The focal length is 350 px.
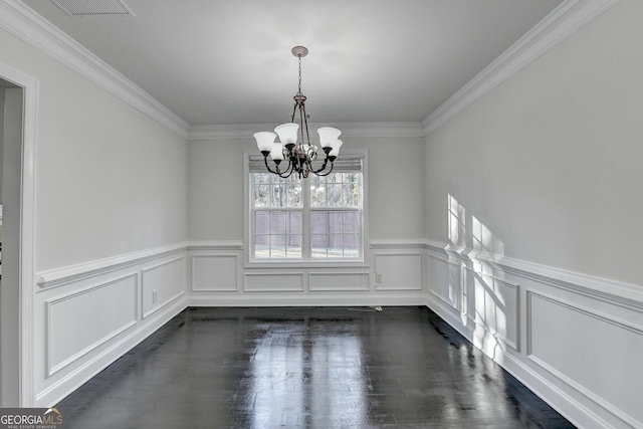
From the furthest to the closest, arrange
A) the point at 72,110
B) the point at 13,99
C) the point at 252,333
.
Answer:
1. the point at 252,333
2. the point at 72,110
3. the point at 13,99

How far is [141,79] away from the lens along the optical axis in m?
3.23

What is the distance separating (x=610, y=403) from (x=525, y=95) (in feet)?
6.74

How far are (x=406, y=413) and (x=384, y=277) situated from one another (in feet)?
8.70

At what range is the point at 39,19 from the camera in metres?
2.21

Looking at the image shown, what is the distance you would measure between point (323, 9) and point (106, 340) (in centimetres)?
311

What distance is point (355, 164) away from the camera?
4.88m

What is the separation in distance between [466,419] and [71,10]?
3499 mm

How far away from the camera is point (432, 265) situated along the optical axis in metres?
4.67

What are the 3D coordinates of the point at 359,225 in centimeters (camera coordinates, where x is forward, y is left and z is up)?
(496, -53, -16)

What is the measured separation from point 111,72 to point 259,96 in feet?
4.40

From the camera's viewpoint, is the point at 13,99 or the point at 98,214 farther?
the point at 98,214

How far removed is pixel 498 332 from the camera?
9.83 ft

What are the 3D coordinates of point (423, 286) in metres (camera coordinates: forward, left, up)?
(4.87, -1.42, -1.01)

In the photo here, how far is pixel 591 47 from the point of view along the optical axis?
6.61ft

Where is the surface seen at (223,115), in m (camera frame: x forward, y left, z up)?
(4.34, 1.21, 1.23)

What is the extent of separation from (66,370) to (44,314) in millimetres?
488

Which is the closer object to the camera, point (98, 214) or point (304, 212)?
point (98, 214)

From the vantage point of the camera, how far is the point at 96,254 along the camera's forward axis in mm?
2900

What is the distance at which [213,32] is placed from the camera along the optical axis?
2.40 meters

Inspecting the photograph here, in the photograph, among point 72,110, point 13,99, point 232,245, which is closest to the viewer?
point 13,99

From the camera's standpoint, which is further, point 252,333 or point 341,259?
point 341,259

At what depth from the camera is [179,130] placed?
180 inches
